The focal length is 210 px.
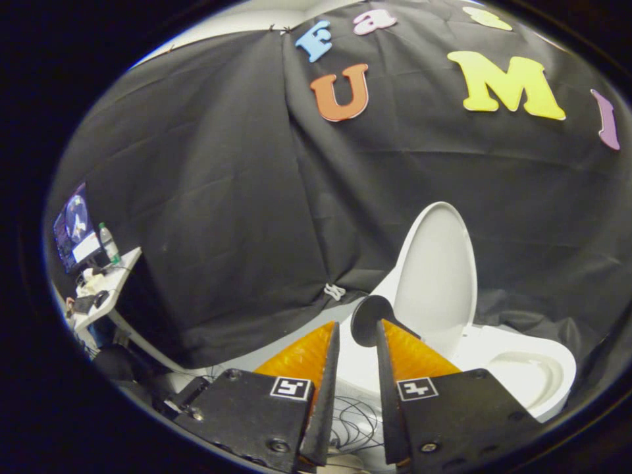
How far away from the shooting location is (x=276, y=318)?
117.9 cm

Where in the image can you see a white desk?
[110, 283]

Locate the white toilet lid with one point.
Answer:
(436, 276)

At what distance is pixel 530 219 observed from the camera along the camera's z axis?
48.7 cm

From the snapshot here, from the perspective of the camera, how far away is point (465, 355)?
356 mm

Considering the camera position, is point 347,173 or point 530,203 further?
point 347,173

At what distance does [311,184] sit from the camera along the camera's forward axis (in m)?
1.209

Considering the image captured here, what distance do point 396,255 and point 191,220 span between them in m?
1.133

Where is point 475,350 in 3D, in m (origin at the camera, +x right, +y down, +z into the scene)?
(0.393, 0.351, 0.355)

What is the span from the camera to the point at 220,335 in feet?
3.306

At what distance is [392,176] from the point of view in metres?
0.906

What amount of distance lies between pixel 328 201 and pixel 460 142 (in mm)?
826

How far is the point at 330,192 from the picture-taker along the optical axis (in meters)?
1.227

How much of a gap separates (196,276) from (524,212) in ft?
5.049

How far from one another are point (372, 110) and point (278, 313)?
1.356m

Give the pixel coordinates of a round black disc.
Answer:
(365, 316)

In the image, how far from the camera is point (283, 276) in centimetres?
125.1

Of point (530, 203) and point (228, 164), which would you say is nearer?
point (530, 203)

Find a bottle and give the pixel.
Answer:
(108,242)

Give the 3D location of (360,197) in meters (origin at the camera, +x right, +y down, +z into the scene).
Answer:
(0.228, -0.242, 1.082)

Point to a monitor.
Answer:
[72, 227]

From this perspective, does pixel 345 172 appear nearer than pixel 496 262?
No
